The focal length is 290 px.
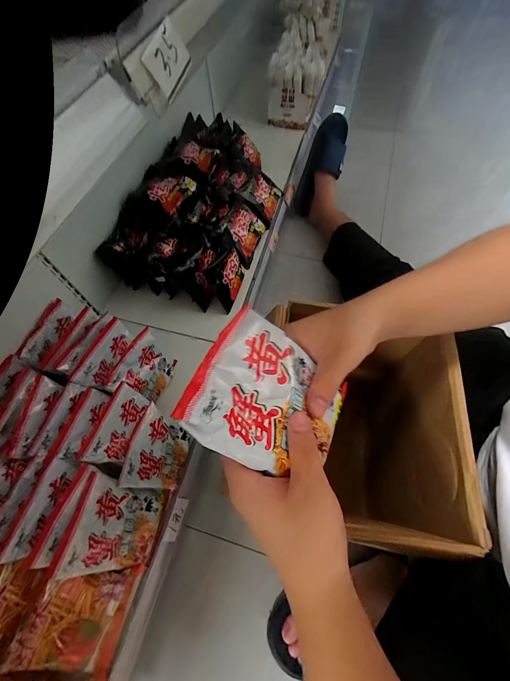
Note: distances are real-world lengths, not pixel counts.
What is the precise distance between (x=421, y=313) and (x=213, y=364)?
22.3cm

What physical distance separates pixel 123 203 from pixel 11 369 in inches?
16.11

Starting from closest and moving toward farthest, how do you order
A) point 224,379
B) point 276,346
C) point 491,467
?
point 224,379 → point 276,346 → point 491,467

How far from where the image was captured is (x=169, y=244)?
679 mm

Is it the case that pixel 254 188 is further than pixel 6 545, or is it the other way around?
pixel 254 188

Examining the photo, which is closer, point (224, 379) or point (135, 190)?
point (224, 379)

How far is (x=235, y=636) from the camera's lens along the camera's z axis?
56.5 cm

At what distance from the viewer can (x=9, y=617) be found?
1.275 feet

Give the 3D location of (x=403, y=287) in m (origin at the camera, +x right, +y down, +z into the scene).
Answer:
(0.150, -0.054, 0.293)

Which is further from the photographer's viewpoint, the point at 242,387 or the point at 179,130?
the point at 179,130

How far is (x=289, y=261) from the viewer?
94.2 centimetres

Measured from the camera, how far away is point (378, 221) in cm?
123.1

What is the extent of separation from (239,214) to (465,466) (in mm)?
659

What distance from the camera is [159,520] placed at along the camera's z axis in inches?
19.55

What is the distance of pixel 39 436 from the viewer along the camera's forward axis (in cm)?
47.5

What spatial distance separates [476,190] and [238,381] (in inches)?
67.39

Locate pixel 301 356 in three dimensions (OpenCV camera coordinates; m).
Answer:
(0.044, 0.015, 0.275)

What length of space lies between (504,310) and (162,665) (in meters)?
0.781

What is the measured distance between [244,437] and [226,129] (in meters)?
0.926

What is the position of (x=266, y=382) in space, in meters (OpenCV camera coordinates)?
(0.010, 0.036, 0.248)

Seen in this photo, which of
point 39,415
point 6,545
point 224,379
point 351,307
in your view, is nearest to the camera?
point 224,379

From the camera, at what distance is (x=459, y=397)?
0.347m

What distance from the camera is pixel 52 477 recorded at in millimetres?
447
